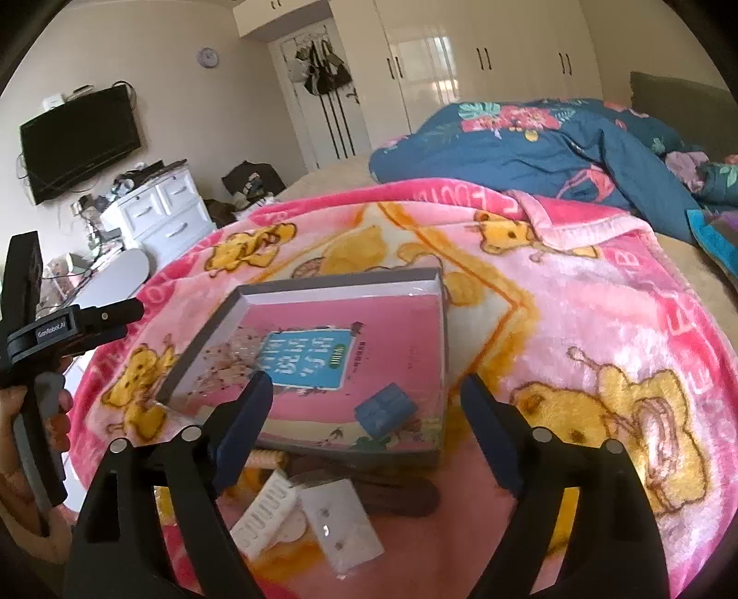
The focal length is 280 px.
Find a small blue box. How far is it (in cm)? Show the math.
Position in the image: (388, 408)
Endpoints: (362, 427), (407, 396)
Span in the image = sqrt((407 - 362)^2 + (427 - 396)^2) = 55 px
Actual span ≈ 4.3 cm
Depth = focal length * actual span / span in the image = 280 * 4.3 / 55 = 21.9 cm
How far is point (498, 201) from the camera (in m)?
0.45
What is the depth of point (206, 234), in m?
1.45
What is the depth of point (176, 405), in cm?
26.9
